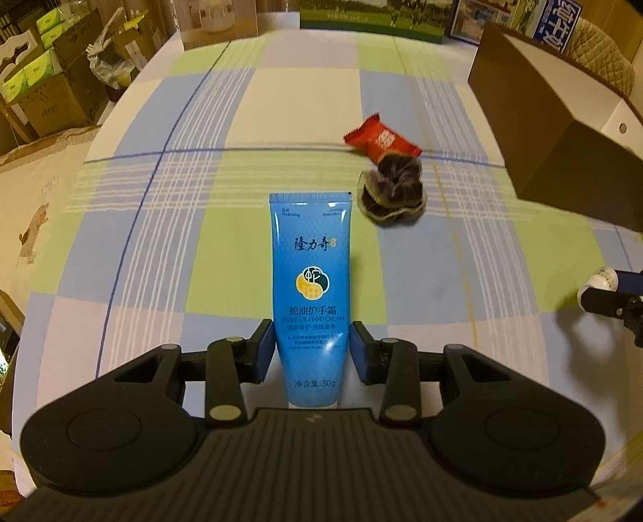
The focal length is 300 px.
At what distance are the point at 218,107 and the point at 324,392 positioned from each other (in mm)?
326

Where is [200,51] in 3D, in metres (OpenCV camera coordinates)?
(-0.194, -0.346, 0.392)

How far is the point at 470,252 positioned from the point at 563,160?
14.0cm

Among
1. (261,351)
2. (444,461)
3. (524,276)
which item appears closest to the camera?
(444,461)

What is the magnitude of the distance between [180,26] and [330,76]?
0.282 meters

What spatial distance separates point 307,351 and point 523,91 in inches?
13.11

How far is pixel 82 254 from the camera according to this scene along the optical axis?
0.225 metres

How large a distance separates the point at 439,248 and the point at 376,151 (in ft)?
0.354

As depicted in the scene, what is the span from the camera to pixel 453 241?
0.240 metres

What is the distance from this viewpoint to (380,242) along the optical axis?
9.37 inches

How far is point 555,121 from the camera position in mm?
187

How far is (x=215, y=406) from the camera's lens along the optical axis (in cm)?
6.3

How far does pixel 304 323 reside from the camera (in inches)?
5.86

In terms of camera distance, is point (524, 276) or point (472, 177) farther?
point (472, 177)

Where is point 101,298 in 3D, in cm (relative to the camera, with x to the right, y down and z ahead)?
(-18.3, 3.6, 20.7)

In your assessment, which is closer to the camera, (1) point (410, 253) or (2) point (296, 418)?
(2) point (296, 418)

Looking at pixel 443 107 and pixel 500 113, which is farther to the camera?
pixel 443 107

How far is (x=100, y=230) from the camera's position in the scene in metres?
0.238

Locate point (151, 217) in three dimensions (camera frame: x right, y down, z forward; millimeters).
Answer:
(-151, -36, 245)

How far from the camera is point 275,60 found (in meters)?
0.371

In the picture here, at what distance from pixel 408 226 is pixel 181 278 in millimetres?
190

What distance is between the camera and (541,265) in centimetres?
22.9

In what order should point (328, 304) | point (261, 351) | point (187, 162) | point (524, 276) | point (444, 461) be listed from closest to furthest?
point (444, 461) → point (261, 351) → point (328, 304) → point (524, 276) → point (187, 162)
